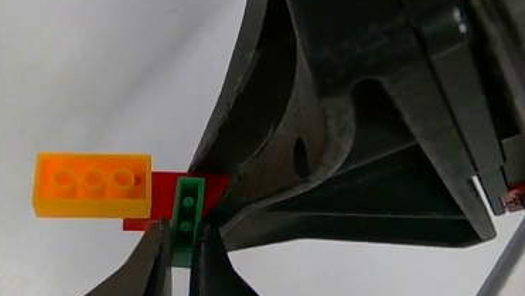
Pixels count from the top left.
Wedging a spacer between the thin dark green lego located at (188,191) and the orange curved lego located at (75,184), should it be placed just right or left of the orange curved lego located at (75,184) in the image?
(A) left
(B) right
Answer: B
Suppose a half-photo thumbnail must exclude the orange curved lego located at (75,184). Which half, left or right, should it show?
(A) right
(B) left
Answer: A
